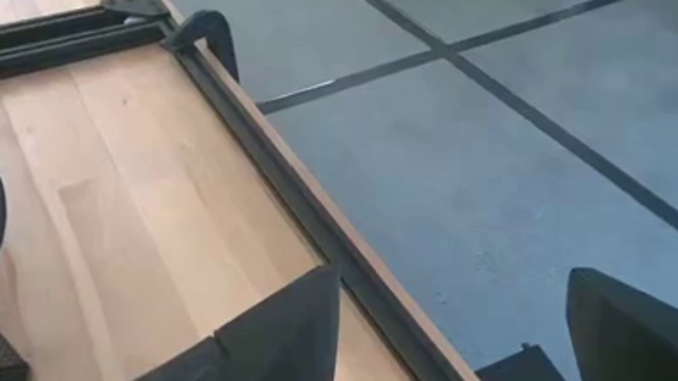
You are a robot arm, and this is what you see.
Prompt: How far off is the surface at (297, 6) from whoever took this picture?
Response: 255.8 centimeters.

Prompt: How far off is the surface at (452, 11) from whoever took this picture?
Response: 252.7 centimeters.

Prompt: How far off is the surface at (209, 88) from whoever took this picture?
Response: 57.1 centimeters.

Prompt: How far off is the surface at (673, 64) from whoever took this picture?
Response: 223.1 centimeters.

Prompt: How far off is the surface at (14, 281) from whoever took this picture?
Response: 41.6 centimeters.

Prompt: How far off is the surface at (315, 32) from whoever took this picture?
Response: 239.0 centimeters.

